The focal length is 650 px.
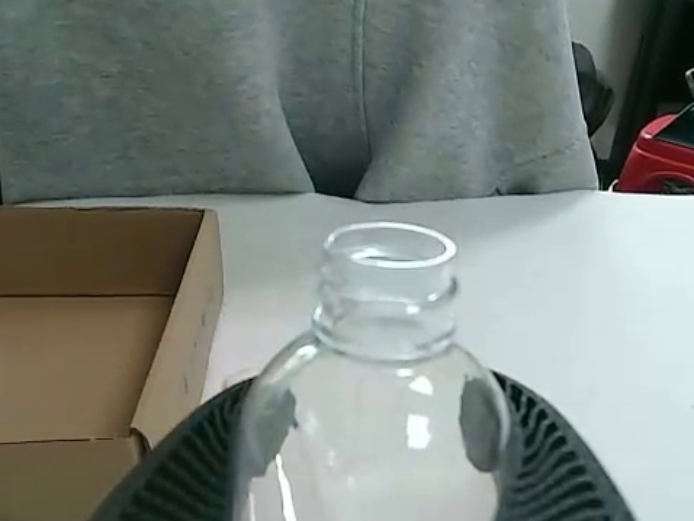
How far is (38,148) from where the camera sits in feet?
1.632

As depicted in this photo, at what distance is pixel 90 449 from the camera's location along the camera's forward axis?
235mm

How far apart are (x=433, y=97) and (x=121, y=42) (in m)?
0.224

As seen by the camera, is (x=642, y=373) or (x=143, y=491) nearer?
(x=143, y=491)

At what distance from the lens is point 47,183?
51.8 centimetres

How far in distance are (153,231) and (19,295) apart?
10.0 centimetres

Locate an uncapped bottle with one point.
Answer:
[382,363]

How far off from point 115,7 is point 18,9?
2.31 inches

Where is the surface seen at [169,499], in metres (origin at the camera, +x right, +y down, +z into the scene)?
(-0.025, 0.034, 0.093)

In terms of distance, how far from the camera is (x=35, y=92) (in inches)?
18.41

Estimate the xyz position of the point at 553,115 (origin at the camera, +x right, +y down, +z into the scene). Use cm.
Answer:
(16.5, -11.5, 52.0)

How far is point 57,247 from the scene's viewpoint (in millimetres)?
398

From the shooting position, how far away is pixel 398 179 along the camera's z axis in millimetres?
543

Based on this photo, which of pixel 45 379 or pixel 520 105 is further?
pixel 520 105

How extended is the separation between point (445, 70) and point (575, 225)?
15.2 centimetres

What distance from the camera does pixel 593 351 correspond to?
362 mm

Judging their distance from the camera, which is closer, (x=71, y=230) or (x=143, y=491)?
(x=143, y=491)

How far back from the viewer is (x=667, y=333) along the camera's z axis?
14.81 inches
